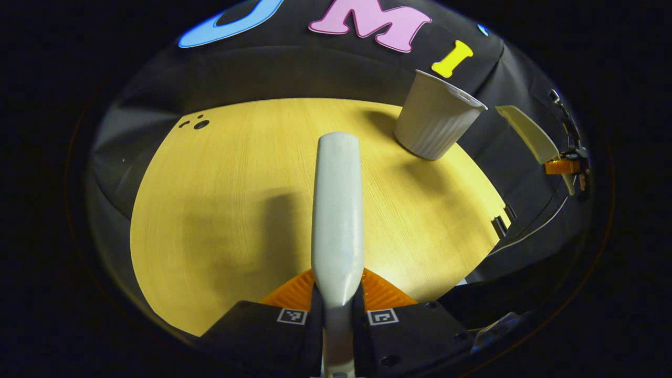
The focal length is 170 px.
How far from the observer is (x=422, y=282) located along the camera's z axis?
0.749 feet

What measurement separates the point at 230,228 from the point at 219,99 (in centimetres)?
56.8

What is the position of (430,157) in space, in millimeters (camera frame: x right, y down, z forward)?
(284, -117, 438)

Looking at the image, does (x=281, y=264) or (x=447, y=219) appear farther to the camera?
(x=447, y=219)

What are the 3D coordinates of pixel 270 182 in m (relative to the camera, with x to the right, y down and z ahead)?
(-0.122, -0.021, 0.297)

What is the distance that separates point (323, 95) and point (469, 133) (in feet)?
2.21

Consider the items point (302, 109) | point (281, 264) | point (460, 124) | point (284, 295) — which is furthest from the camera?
point (302, 109)

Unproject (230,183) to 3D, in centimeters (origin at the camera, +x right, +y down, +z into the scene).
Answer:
(-20.2, -1.9, 27.8)

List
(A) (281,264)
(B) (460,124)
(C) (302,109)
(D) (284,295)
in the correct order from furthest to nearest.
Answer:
(C) (302,109), (B) (460,124), (A) (281,264), (D) (284,295)

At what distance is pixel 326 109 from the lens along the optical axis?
0.50 meters

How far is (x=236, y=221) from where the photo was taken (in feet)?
0.79

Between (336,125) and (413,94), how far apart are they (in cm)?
24.1

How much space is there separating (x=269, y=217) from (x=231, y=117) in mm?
408

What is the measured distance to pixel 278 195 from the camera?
28.5cm

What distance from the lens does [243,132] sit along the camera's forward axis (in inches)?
14.59

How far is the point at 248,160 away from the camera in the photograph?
12.56 inches

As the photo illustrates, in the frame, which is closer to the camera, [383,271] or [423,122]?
[383,271]

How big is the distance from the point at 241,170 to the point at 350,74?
1.820 feet

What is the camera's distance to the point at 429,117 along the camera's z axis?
337 millimetres

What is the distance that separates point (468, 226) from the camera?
0.32m

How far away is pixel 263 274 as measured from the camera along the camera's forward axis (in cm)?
20.0

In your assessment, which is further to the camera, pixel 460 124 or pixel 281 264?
pixel 460 124

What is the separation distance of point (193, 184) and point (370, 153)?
1.386 ft
